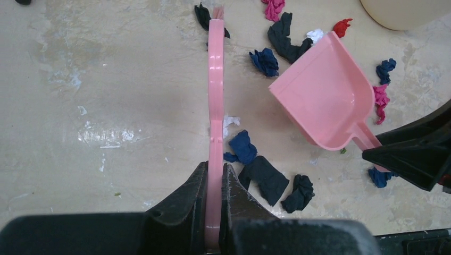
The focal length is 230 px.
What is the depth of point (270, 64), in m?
0.399
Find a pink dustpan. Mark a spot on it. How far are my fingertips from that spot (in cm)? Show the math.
Where the fingertips would meet: at (216, 167), depth: about 14.8 cm
Pink dustpan: at (322, 90), depth: about 33.9 cm
Forward = object depth - fingertip depth = 33.9 - 14.8 = 19.1 cm
Right of the fingertips: about 14.6 cm
Down from the fingertips: about -8.3 cm
Distance = sqrt(forward^2 + right^2 + down^2) = sqrt(19.1^2 + 14.6^2 + (-8.3)^2) = 25.4 cm
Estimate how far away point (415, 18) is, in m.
0.465
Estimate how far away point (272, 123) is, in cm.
40.4
